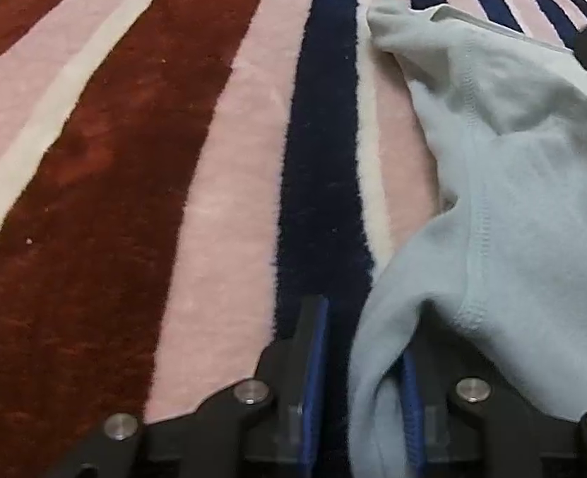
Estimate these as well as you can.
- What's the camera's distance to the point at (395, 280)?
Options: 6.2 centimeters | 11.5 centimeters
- 11.5 centimeters
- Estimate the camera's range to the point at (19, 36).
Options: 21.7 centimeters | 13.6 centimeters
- 21.7 centimeters
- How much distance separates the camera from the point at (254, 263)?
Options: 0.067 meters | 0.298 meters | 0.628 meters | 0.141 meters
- 0.141 meters
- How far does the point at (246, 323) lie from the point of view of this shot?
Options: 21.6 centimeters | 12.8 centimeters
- 12.8 centimeters
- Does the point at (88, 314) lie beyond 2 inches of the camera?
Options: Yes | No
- Yes
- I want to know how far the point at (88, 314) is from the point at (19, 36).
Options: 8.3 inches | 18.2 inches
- 8.3 inches
